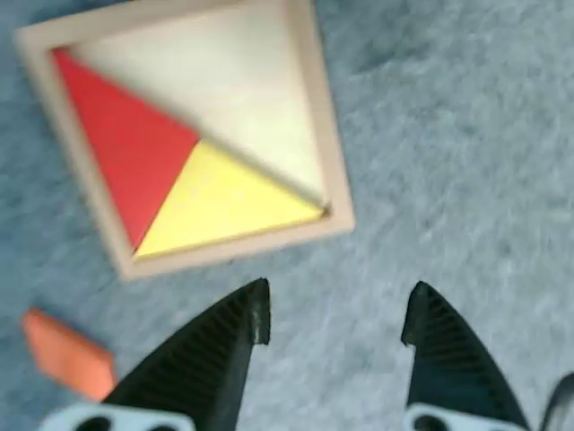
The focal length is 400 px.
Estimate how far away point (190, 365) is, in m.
0.089
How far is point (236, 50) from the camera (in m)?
0.181
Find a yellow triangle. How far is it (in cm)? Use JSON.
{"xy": [220, 199], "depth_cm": 19.5}
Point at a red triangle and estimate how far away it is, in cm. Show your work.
Location: (142, 147)
Endpoints: (92, 150), (168, 117)
Span in the image = √((168 − 92)² + (150 − 117)²) = 83 px
Physical span ≈ 3.7 cm
Depth = focal length × physical span ÷ span in the image = 400 × 3.7 ÷ 83 = 17.8 cm
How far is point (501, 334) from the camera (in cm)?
24.3
